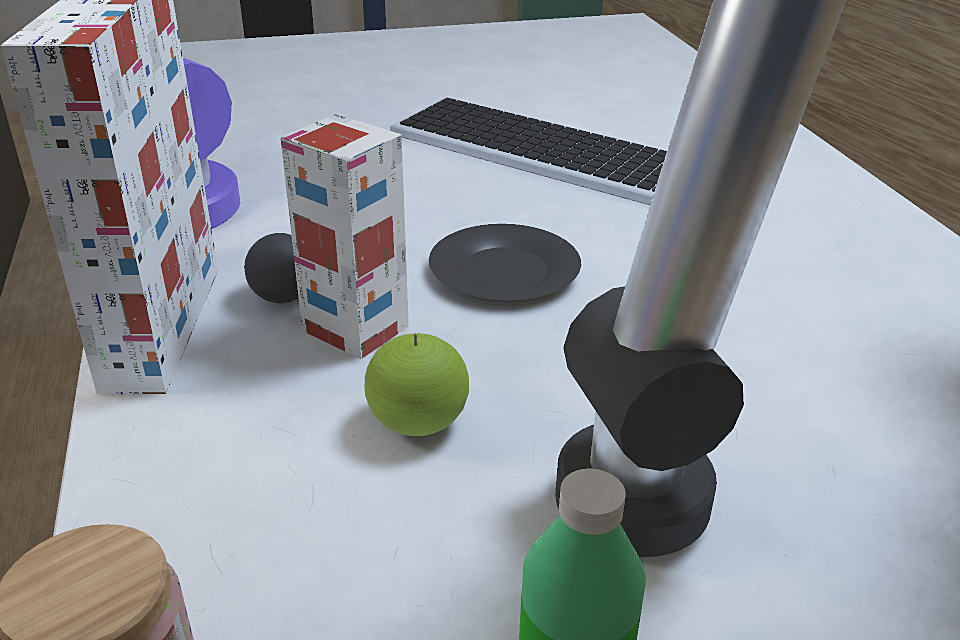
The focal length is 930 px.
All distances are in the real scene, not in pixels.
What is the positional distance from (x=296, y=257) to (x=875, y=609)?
0.523 metres

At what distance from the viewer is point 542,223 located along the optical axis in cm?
103.8

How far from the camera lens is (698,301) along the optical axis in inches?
21.69

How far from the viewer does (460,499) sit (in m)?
0.681

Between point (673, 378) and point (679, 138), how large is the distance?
0.463 feet

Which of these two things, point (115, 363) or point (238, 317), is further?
point (238, 317)

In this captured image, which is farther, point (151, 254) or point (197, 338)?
point (197, 338)

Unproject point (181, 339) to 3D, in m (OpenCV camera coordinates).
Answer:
(-0.262, 0.017, 0.820)

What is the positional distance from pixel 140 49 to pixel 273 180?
409 millimetres

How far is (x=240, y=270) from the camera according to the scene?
0.946m

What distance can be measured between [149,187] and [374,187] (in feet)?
0.578

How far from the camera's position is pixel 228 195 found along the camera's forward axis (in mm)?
1021

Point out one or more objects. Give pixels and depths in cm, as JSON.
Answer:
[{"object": "plate", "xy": [504, 262], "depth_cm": 95.8}, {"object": "keyboard", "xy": [538, 147], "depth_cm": 117.1}]

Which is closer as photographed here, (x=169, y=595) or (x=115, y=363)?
(x=169, y=595)

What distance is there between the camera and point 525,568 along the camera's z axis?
46.2cm

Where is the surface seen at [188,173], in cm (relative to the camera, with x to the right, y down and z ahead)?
(-26.3, -13.2, 84.1)

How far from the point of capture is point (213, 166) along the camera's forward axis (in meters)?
1.070

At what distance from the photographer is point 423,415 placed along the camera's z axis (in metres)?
0.697
